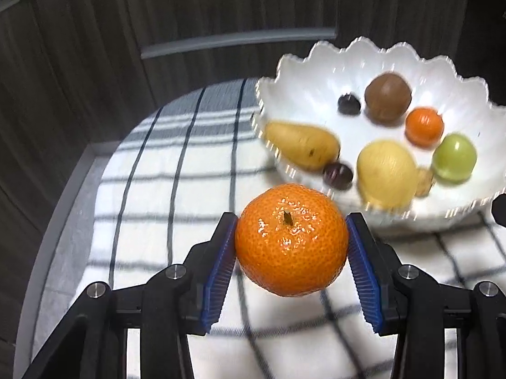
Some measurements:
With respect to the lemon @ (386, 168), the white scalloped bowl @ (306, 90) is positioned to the left in the frame.
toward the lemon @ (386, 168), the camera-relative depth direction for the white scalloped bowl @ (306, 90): closer
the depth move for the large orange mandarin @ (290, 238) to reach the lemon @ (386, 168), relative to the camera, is farther
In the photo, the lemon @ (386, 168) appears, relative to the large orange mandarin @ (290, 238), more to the right.
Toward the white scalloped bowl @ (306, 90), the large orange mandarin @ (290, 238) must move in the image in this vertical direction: up.
